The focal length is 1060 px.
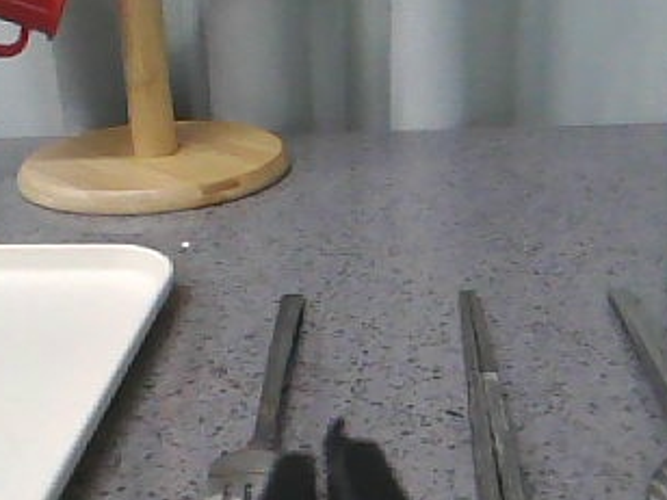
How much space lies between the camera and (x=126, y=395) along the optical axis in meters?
0.36

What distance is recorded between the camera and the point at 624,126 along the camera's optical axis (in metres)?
0.66

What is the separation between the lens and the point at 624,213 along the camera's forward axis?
512 millimetres

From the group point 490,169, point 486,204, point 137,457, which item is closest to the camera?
point 137,457

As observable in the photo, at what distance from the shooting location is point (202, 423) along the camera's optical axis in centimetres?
34.1

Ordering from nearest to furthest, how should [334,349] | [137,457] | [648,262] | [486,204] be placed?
1. [137,457]
2. [334,349]
3. [648,262]
4. [486,204]

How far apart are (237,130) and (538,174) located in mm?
183

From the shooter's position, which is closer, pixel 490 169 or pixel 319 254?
pixel 319 254

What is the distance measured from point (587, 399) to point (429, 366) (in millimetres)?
55

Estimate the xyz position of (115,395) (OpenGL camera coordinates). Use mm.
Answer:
(-74, -49, -362)

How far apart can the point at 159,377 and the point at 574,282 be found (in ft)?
0.57

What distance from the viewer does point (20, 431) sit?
33.7cm

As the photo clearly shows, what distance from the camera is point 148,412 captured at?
1.148 feet

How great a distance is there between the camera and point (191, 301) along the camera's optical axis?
0.43m

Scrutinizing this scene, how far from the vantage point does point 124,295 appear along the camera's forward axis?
0.43m

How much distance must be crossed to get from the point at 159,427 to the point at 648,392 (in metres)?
0.16

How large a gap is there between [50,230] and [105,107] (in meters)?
0.19

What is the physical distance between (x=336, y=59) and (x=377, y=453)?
22.92 inches

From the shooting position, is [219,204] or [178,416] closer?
[178,416]

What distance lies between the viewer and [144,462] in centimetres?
32.2

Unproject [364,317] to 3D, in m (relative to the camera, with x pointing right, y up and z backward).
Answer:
(0.012, -0.026, -0.413)

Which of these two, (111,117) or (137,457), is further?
(111,117)

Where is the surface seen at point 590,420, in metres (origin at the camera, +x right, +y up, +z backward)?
(0.080, -0.053, -0.336)
